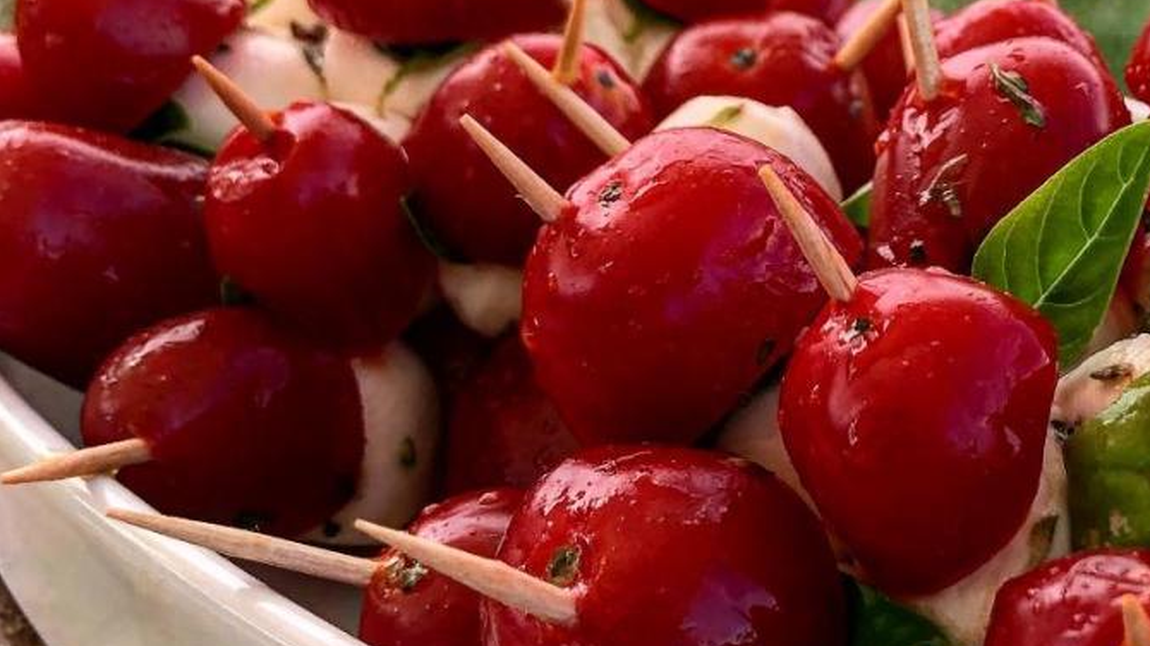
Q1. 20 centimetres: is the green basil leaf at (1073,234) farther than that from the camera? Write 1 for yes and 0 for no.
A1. 1

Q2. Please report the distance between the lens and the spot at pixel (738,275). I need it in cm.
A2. It's roughly 32.5 centimetres from the lens.

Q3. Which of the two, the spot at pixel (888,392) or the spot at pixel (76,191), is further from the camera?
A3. The spot at pixel (76,191) is the more distant one.

